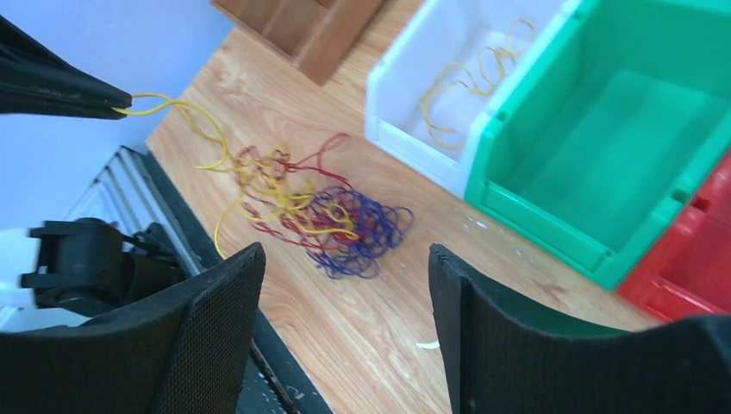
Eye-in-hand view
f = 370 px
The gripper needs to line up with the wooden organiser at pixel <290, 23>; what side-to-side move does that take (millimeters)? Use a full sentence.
Centering the tool tip on the wooden organiser at pixel <290, 23> calls for a sideways translation of 88 millimeters to the left.
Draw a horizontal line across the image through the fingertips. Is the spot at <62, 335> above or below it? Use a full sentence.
The spot at <62, 335> appears below the fingertips in the image.
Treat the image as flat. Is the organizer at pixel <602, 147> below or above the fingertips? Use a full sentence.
The organizer at pixel <602, 147> appears above the fingertips in the image.
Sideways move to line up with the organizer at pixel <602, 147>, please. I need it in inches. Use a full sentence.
To be in line with the organizer at pixel <602, 147>, the fingertips should slide 7.8 inches to the right.
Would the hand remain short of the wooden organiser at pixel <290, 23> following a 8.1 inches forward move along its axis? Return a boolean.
true
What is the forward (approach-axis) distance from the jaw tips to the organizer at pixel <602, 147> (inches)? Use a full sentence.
The forward distance from the fingertips along the gripper's pointing direction to the organizer at pixel <602, 147> is 5.7 inches.
